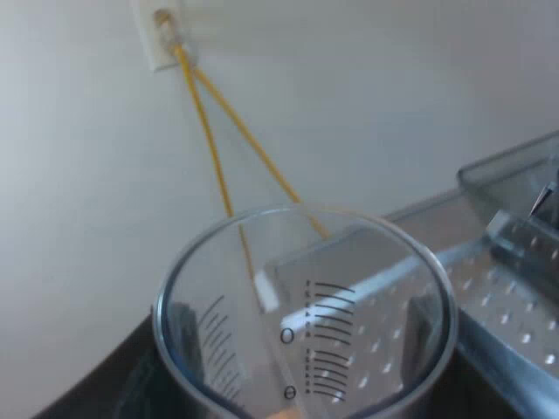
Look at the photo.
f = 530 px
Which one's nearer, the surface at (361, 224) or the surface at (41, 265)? the surface at (361, 224)
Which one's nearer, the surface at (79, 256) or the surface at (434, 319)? the surface at (434, 319)
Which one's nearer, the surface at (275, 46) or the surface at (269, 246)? the surface at (269, 246)
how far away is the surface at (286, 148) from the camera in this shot about 44.1 inches
